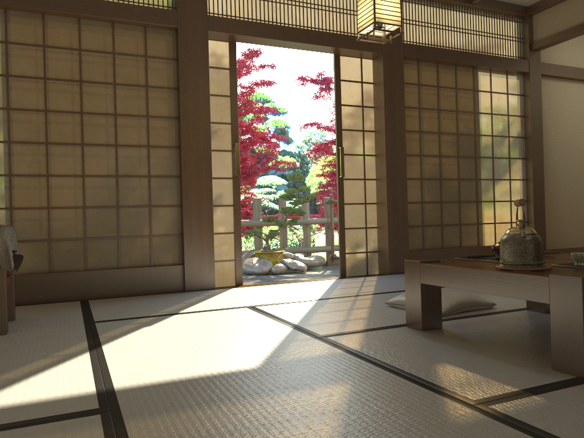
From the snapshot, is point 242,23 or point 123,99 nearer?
point 123,99

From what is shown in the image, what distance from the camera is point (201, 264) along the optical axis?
14.1 ft

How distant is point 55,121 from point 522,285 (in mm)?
3524

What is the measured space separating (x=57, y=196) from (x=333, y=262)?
172 inches

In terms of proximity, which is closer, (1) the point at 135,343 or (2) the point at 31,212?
(1) the point at 135,343

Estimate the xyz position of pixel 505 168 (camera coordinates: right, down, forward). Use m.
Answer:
(2.47, -0.58, 5.85)

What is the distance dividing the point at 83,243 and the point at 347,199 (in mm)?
2510

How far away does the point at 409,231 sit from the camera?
529 cm

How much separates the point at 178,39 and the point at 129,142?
961 millimetres

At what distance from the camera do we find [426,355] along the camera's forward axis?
6.85ft

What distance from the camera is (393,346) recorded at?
7.38ft

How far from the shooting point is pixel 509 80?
5901 millimetres

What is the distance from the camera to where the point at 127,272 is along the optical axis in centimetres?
409

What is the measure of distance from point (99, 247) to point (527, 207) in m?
4.75

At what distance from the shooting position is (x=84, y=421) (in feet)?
4.89

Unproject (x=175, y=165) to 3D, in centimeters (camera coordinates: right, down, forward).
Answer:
(-99, -46, 431)

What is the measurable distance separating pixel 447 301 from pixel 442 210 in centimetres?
265

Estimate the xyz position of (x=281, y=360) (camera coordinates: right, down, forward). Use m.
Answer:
(-0.04, 0.58, 2.08)

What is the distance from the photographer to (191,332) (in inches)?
105

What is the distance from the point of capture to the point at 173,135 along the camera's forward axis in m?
4.31

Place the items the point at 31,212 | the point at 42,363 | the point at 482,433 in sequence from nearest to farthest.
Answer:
the point at 482,433, the point at 42,363, the point at 31,212

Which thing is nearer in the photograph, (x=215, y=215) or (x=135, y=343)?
(x=135, y=343)

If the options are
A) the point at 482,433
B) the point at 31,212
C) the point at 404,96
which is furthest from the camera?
the point at 404,96
